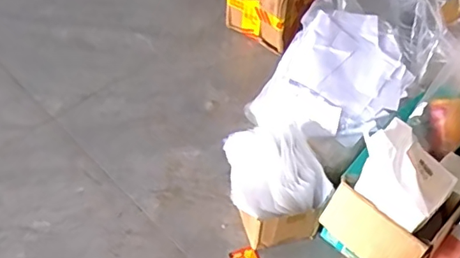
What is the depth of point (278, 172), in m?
0.923
